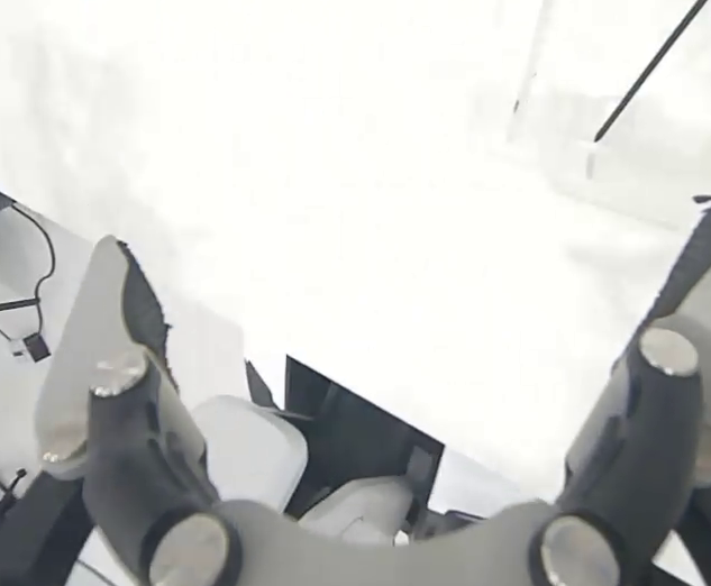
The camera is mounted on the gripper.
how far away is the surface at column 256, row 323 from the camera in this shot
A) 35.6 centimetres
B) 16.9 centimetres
A

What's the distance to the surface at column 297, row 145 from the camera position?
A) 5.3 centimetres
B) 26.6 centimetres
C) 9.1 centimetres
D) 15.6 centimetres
B

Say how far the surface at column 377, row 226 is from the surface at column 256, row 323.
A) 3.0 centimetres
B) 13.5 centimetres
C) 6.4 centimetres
B

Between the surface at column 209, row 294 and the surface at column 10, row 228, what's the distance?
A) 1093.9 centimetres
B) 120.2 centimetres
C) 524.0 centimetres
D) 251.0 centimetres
D

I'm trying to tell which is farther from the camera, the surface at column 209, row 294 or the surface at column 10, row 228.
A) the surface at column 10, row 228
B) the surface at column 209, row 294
A

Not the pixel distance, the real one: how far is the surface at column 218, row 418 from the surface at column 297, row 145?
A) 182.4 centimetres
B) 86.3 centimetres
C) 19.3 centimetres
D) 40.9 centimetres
D

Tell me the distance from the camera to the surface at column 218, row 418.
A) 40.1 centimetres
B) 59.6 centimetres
B

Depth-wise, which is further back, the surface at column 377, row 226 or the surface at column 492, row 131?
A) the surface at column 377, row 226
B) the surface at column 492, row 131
A

